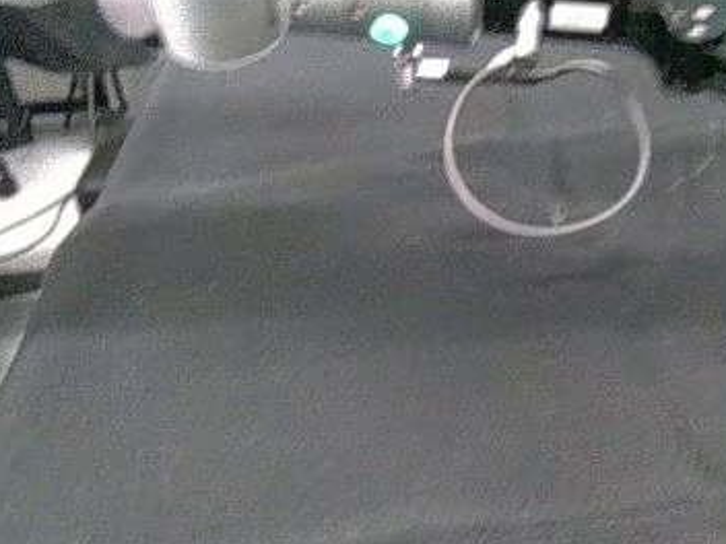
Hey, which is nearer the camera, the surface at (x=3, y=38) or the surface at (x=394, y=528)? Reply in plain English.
Of the surface at (x=3, y=38) and the surface at (x=394, y=528), nearest the camera position is the surface at (x=394, y=528).

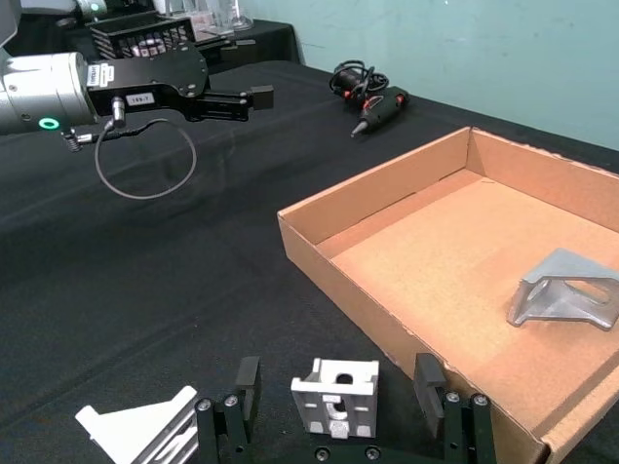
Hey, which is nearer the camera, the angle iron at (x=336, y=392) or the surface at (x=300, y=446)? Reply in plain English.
Of the angle iron at (x=336, y=392) and the surface at (x=300, y=446), nearest the camera position is the angle iron at (x=336, y=392).

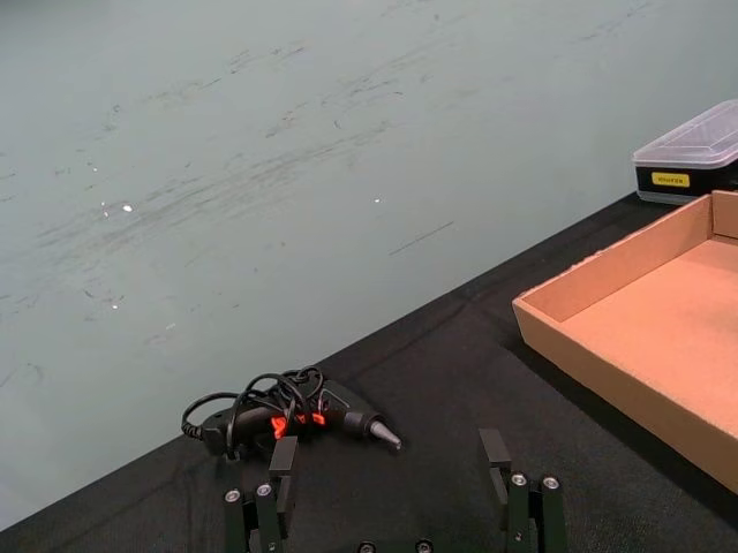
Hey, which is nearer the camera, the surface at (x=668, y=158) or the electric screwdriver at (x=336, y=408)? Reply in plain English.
Of the surface at (x=668, y=158) and the electric screwdriver at (x=336, y=408), nearest the camera position is the electric screwdriver at (x=336, y=408).

